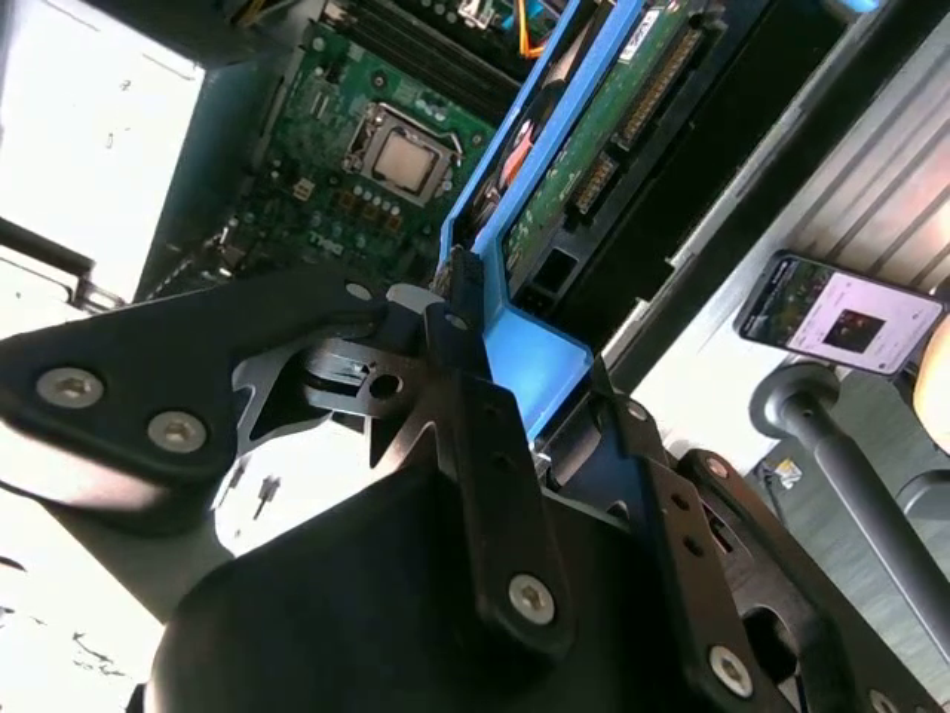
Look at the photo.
required jaw opening for the phone (mm) = 77
